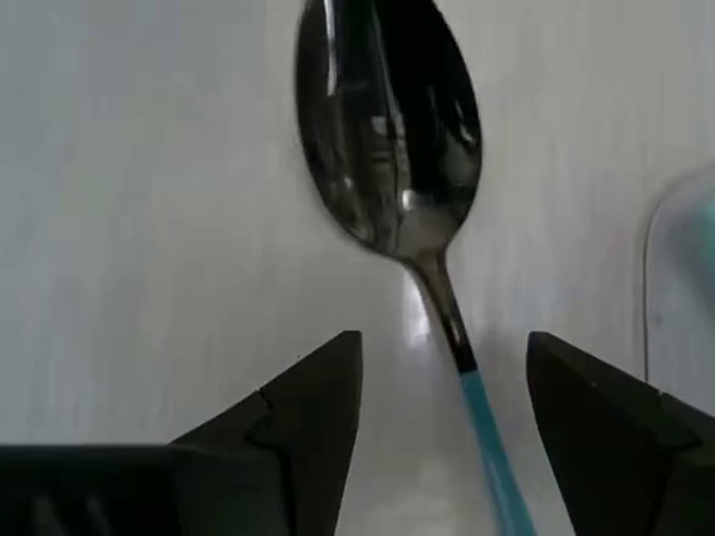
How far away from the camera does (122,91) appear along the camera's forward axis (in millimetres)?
121

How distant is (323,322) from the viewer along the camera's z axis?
0.392ft

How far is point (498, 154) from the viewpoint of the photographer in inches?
4.96

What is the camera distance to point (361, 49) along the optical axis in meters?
0.122

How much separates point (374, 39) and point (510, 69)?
0.124 ft

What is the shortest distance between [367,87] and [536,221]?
56mm

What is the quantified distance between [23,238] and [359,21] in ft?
0.314

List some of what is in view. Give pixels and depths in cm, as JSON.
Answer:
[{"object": "spoon", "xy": [393, 133], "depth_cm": 12.0}]

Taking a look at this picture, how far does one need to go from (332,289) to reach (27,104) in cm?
8.4

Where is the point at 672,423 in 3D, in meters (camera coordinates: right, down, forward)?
(0.043, 0.021, 0.061)

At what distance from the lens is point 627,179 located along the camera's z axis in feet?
0.414

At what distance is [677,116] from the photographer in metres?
0.128

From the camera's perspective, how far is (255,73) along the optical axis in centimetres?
12.4

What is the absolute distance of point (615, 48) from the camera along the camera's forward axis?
129mm

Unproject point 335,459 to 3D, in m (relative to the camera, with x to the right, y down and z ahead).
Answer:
(-0.003, 0.033, 0.082)
